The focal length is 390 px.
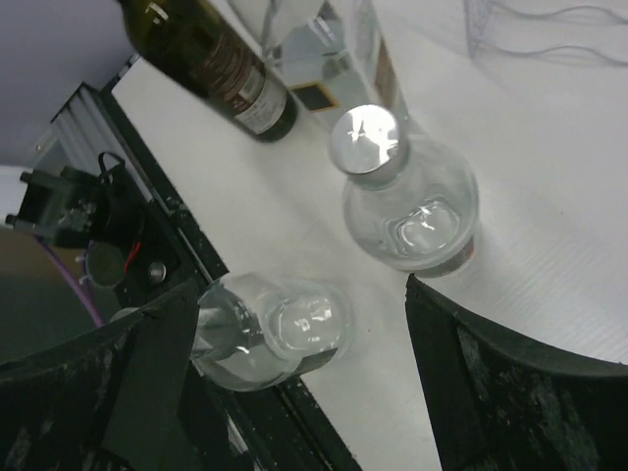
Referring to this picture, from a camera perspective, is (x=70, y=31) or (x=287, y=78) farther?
(x=70, y=31)

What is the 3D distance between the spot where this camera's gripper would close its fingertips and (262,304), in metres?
0.157

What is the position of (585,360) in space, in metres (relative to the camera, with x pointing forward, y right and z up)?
(0.072, 0.051, -0.023)

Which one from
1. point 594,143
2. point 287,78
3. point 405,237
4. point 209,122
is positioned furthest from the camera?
point 209,122

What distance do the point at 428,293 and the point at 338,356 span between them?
0.975 ft

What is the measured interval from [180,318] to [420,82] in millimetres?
379

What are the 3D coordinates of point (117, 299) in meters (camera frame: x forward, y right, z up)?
(0.527, -0.275, -0.086)

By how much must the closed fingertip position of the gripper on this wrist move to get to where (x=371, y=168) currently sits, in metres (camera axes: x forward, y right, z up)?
(0.014, 0.029, 0.049)

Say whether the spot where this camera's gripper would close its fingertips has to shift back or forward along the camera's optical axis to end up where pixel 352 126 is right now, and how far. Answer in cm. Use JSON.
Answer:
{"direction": "forward", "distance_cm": 2.1}

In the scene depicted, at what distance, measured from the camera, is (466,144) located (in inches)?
15.10

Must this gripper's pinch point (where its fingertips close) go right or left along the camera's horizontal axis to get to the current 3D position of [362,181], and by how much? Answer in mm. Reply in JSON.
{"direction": "right", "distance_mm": 27}

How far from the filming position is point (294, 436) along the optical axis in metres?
0.402

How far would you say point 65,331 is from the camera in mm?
551

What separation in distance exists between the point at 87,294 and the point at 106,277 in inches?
1.67

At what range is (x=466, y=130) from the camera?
38.6 centimetres

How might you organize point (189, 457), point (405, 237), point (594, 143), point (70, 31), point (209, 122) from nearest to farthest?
point (405, 237) → point (594, 143) → point (189, 457) → point (209, 122) → point (70, 31)

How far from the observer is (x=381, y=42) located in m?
0.288

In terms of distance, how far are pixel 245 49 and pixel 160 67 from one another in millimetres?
81

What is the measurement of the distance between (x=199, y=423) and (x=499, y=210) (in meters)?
0.402

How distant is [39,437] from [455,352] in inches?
3.41

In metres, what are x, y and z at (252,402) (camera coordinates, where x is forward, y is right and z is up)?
(0.427, -0.071, -0.184)

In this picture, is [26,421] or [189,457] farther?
[189,457]

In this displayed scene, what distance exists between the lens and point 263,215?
46.2cm

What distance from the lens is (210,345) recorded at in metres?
0.269

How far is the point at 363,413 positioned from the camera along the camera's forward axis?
379mm

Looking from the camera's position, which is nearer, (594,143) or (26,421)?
(26,421)

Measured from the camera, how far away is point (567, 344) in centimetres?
32.3
